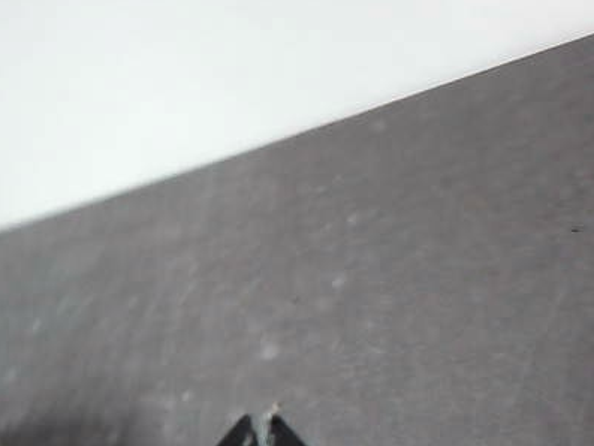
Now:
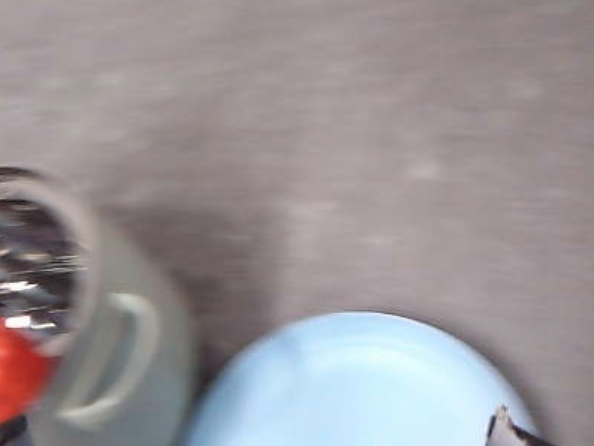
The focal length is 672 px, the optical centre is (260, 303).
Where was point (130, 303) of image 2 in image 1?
out of view
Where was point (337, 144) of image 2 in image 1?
[193, 344]
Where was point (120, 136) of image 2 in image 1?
out of view
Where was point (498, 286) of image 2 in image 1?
[342, 435]
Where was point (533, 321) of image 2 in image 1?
out of view
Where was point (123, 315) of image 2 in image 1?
out of view
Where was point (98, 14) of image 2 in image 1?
out of view
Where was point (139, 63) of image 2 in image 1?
[12, 307]
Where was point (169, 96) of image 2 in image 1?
[40, 329]
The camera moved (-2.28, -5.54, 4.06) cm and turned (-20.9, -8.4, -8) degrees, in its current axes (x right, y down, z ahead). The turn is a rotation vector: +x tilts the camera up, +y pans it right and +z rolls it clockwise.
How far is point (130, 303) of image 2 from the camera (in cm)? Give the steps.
Match in image 1: out of view, so can't triangulate
Estimated depth ≈ 35.6 cm
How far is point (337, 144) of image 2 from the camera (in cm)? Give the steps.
Match in image 1: (193, 344)
Lens distortion: small
Without the rotation = (193, 344) rotated by (20.9, 8.4, 8) degrees = (304, 90)
Parallax in y = 90 - 144 = -54 px
Pixels from centre = 90 - 303 = -213 px
Depth = (focal length · move down - pixels from centre · move ahead) / parallax = (672 · (-5.54) - (-213) · 4.06) / (-54) = (-3722.88 - (-864.78)) / (-54) = -2858.1 / (-54) = 52.9 cm
